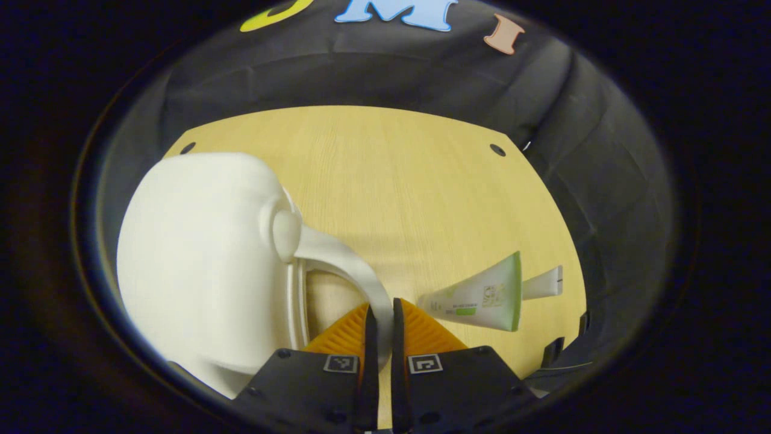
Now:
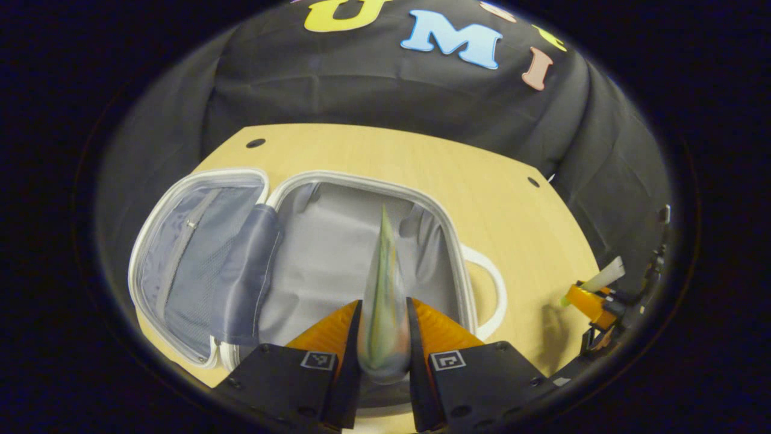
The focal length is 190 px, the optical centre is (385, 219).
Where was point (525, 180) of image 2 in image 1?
[488, 149]
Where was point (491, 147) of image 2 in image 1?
[450, 112]
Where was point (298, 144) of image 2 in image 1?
[231, 144]
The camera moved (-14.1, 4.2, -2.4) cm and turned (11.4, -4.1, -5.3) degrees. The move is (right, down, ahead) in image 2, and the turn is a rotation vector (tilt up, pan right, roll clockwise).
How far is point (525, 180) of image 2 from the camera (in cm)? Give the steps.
In image 1: (488, 149)
Lens distortion: too large to triangulate
Depth by eye ≈ 57.6 cm
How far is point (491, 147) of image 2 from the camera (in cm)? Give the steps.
In image 1: (450, 112)
Lens distortion: too large to triangulate
Depth by eye ≈ 76.0 cm
